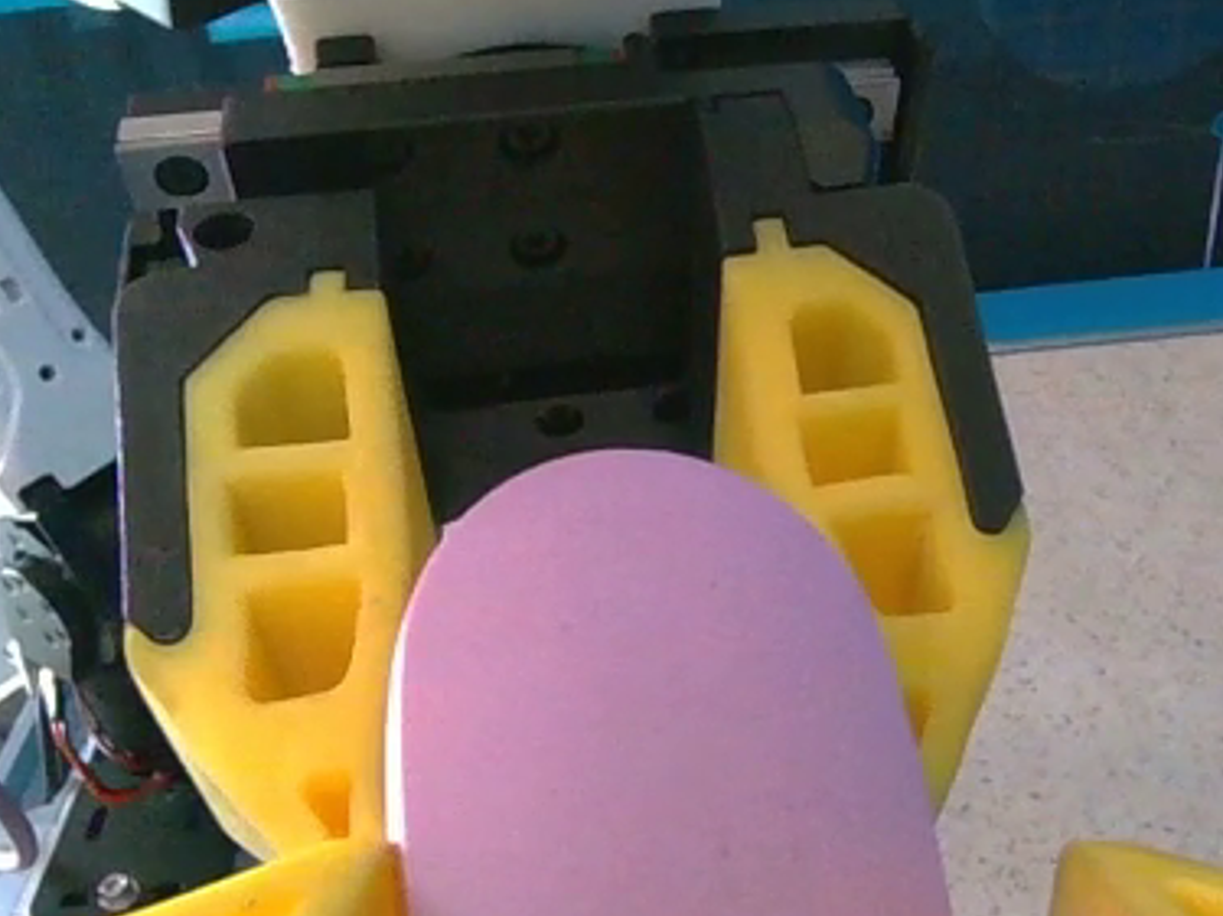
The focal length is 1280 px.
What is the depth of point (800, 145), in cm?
14.1
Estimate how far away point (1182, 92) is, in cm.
75.3
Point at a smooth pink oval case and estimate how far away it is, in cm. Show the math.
Location: (660, 813)
Edge pixels: (405, 873), (928, 800)
Size in the image = √((928 - 405)² + (873 - 800)²) = 528 px
True size ≈ 3.7 cm
Depth = focal length × true size / size in the image = 1280 × 3.7 / 528 = 9.0 cm
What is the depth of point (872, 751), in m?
0.092
